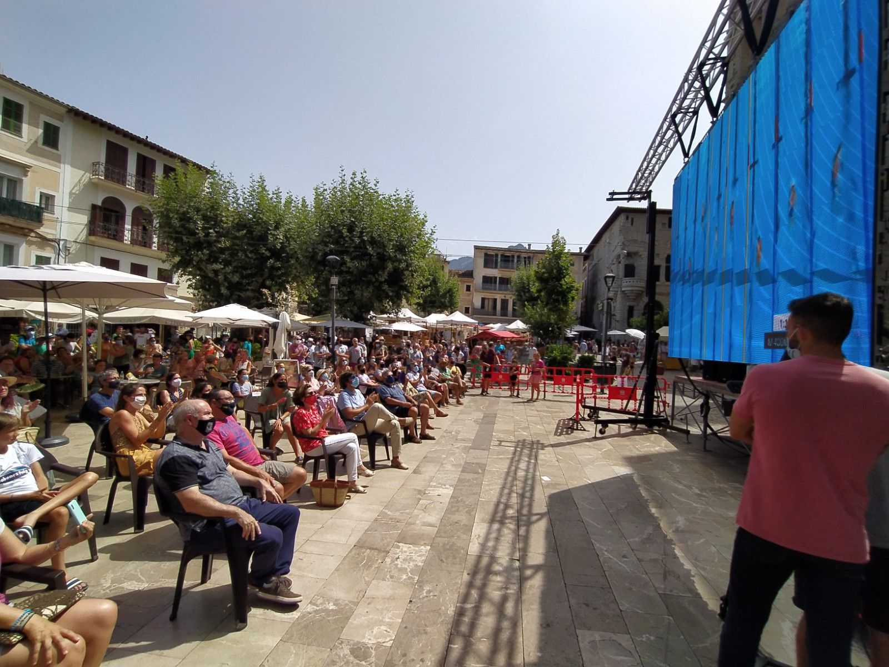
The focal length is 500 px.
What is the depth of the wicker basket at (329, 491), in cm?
494.5
